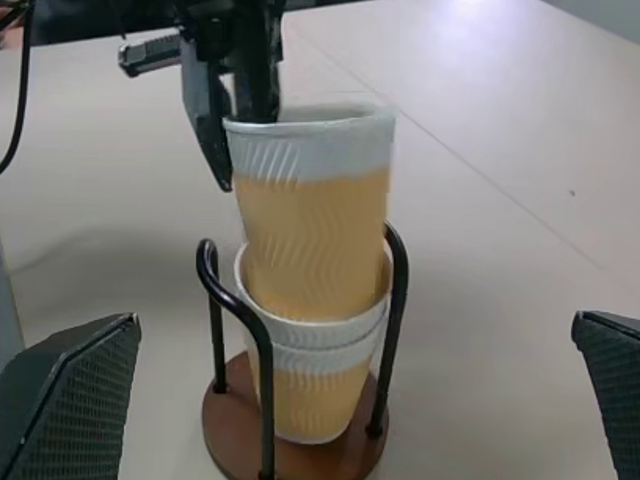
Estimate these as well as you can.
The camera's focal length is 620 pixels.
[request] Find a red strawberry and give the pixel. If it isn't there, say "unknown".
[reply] unknown
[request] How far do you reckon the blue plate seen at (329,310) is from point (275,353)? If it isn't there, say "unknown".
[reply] unknown
[request] I need the actual distance from the tan paper cup seen at (314,386) to point (386,375), not the on-screen one. If it isn't there, say "unknown".
[reply] 0.043 m
